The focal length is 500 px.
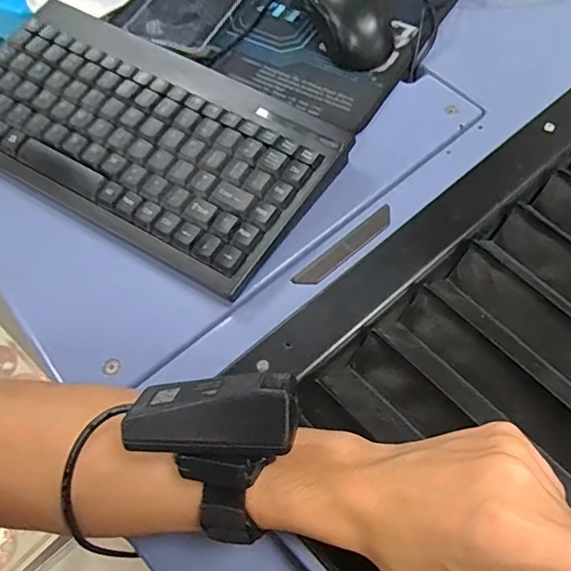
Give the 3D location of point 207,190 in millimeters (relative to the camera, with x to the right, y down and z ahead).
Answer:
(-47, -59, 371)

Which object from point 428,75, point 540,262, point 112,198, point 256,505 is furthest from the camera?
point 428,75

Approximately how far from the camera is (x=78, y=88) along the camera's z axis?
0.447 m

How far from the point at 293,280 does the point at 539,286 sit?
167mm

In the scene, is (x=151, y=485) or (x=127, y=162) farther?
(x=127, y=162)

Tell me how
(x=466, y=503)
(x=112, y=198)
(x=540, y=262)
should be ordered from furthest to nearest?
(x=112, y=198)
(x=540, y=262)
(x=466, y=503)

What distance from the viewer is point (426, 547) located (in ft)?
0.581

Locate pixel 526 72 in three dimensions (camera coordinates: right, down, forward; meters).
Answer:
(0.196, -0.169, 0.406)

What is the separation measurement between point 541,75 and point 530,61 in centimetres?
2.0

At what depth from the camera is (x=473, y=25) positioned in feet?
1.477

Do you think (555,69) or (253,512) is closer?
(253,512)

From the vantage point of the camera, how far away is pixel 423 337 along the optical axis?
323 mm

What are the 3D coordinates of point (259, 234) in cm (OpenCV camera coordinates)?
(-1.3, -3.0, 34.5)

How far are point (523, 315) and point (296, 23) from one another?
32.6 centimetres

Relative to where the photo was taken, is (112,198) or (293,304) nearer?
(293,304)

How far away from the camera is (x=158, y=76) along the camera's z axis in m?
0.433

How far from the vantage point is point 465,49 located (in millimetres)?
433

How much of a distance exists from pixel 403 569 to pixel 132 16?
504mm

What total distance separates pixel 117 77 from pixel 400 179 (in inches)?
8.90

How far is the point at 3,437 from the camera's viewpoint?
0.255 meters

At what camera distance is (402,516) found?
7.45 inches

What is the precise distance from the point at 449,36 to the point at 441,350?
11.00 inches

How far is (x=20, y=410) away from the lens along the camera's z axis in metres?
0.265
